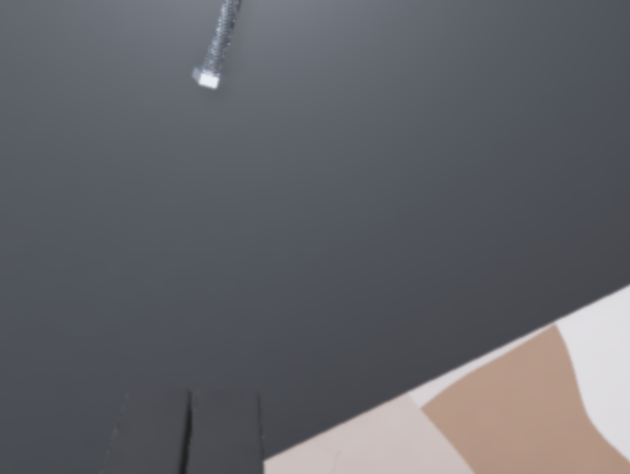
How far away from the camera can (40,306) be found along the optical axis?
32.5 centimetres

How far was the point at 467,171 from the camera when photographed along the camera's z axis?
31.1 centimetres

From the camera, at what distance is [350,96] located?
295 millimetres

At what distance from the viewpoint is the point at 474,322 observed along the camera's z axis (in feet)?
1.123

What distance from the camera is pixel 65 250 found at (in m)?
0.315

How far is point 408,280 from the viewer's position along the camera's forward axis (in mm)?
331

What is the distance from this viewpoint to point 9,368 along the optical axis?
338mm

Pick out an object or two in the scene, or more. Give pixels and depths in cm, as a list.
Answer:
- bolt (223, 35): 27.4 cm
